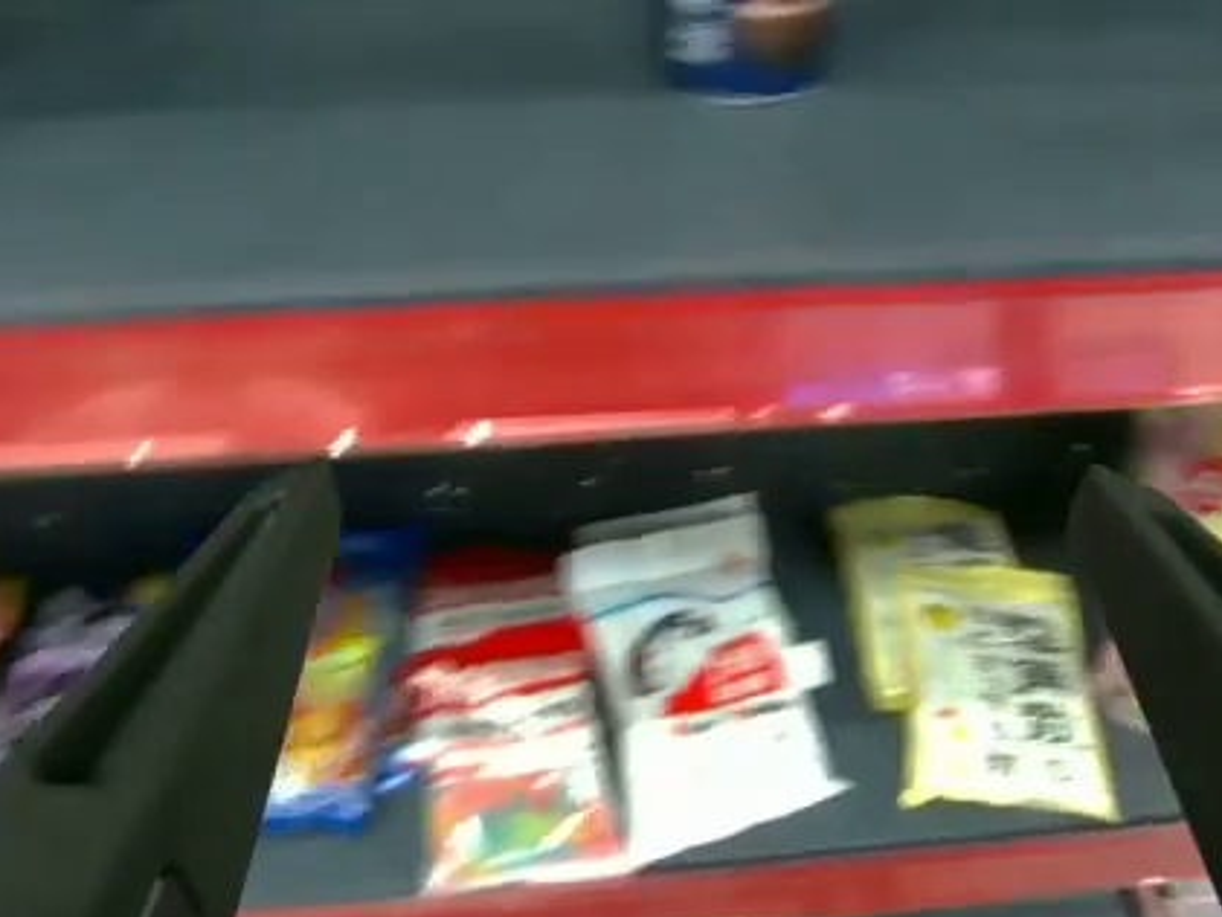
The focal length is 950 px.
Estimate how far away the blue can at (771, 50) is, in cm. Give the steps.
Actual size ≈ 6.5 cm
Endpoints: (663, 50), (831, 50)
Apparent size = 831 - 663 = 168 px
Distance = focal length · actual size / apparent size = 950 · 6.5 / 168 = 36.8 cm
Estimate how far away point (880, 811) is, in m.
0.610
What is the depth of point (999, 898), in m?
0.634
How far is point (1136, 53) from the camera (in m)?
0.408
